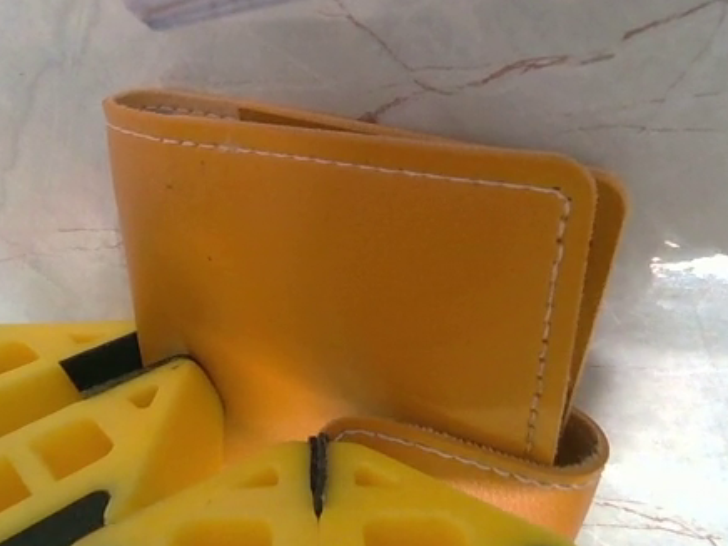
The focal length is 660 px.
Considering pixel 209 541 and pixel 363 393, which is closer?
pixel 209 541

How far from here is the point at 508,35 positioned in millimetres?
84

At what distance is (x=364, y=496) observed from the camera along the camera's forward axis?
0.075 meters

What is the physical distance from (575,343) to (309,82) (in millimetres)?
52

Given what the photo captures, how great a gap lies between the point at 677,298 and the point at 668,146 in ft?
0.075

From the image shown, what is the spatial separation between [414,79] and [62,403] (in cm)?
8.3

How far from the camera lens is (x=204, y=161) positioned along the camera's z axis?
0.091 m

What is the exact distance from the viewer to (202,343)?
4.39 inches

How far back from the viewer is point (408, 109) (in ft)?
0.309

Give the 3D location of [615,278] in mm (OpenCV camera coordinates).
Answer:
(36, 1, 97)

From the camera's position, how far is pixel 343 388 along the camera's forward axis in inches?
4.03

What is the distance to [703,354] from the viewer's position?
3.89 inches

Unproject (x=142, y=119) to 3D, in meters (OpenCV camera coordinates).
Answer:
(-0.033, -0.023, 0.093)

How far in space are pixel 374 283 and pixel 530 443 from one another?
3.1 cm

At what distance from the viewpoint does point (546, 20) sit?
82 mm

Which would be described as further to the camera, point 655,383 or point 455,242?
point 655,383

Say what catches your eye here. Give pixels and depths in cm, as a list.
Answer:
- card holder [349, 283]: 9.2 cm
